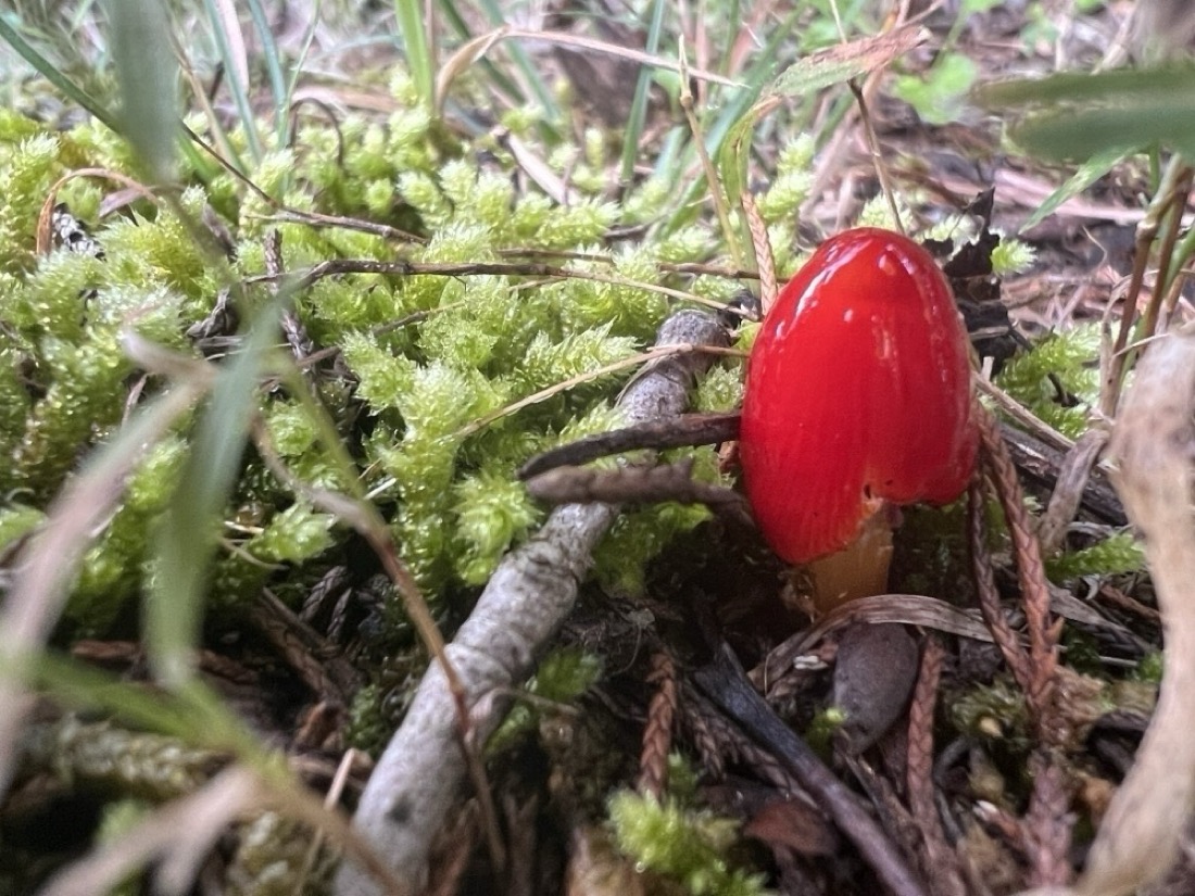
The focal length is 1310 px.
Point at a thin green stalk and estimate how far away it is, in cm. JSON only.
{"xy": [203, 509], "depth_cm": 7.9}
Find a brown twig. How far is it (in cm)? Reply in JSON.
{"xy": [1023, 570], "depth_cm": 11.2}
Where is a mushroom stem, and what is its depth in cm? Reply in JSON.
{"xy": [855, 565], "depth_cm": 12.0}
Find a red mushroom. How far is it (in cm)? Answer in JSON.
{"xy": [855, 399], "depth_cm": 10.8}
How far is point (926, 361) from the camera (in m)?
0.108
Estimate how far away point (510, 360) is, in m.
0.140
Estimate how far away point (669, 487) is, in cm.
10.0
